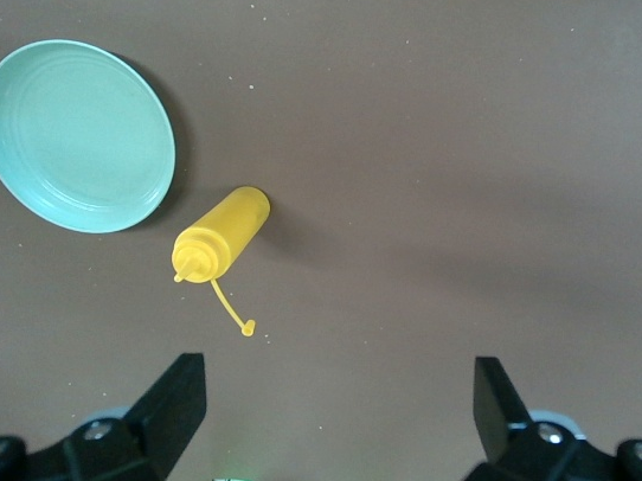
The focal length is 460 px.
With the gripper as reference, the yellow squeeze bottle sits to the left.
For the fingertips to be even with the yellow squeeze bottle, the arm must advance 20.1 cm.
